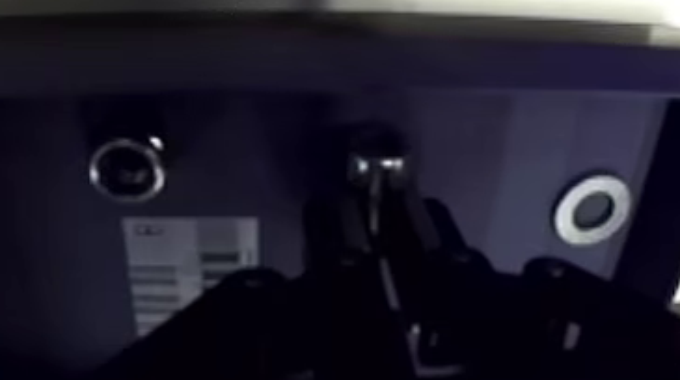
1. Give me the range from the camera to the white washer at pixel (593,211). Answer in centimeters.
19.6cm
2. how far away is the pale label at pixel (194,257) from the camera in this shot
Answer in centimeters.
19.2cm
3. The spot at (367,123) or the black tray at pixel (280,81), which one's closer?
the black tray at pixel (280,81)
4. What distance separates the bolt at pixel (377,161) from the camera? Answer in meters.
0.167m
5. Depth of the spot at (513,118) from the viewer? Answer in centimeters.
17.8cm
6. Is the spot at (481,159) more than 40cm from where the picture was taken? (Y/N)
N
